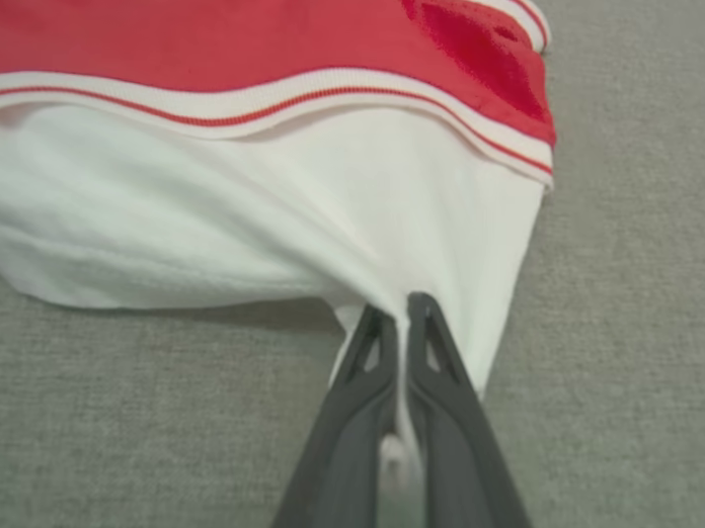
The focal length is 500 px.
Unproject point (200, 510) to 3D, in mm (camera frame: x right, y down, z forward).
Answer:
(-28, 45, 92)

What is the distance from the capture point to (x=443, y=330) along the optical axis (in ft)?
0.293

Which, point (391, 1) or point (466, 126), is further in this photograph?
point (391, 1)

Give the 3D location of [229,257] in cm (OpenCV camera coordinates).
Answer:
(-2.6, -0.1, 10.9)

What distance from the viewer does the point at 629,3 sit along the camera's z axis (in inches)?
8.50

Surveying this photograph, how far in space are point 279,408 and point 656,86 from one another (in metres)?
0.178

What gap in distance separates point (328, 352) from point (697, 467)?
8.6cm

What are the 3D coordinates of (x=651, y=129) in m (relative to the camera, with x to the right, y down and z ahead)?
(0.103, -0.047, 0.161)

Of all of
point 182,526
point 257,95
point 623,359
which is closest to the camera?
point 182,526

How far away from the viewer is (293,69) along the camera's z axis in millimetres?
141

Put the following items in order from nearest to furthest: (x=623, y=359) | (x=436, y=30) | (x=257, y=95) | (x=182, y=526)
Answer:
(x=182, y=526) < (x=623, y=359) < (x=257, y=95) < (x=436, y=30)

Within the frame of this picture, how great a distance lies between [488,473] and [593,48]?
0.184 metres

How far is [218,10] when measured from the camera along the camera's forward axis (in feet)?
0.518

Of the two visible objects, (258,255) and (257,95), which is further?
(257,95)

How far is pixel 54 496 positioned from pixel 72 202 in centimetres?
5.8

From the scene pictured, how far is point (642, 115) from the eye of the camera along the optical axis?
6.49 inches

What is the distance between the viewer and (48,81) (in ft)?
0.417

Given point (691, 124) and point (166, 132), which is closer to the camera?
point (166, 132)

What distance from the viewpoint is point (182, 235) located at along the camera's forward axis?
11.0cm

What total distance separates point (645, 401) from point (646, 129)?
0.100m

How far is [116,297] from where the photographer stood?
0.112 meters

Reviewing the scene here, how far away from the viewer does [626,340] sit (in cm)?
11.5
